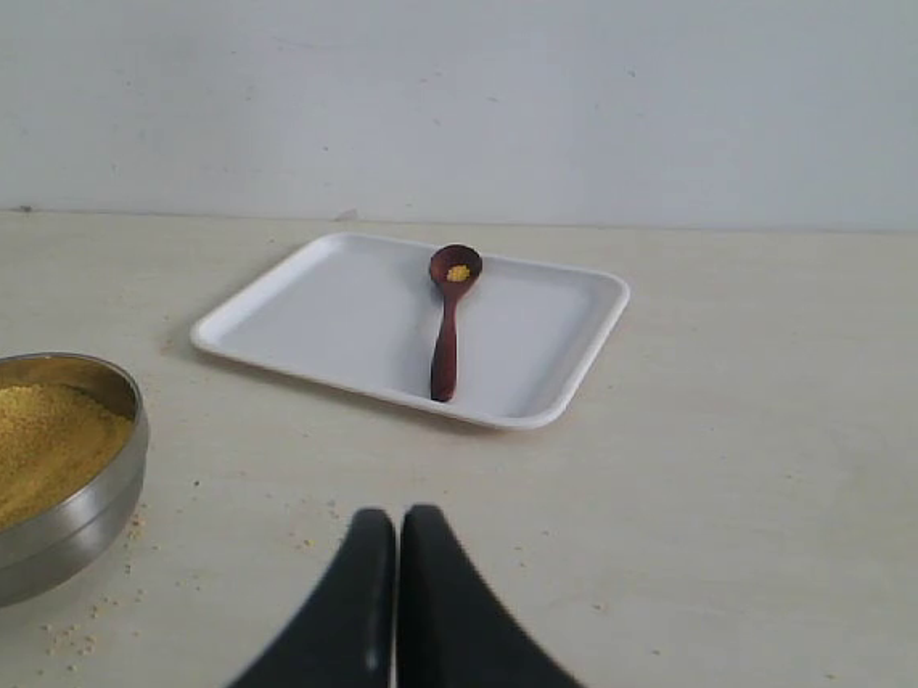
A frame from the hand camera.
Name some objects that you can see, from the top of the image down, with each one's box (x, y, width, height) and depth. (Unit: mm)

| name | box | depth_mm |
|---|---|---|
| white tray | [191, 233, 439, 196] | 564 |
| brown wooden spoon | [429, 244, 53, 158] | 589 |

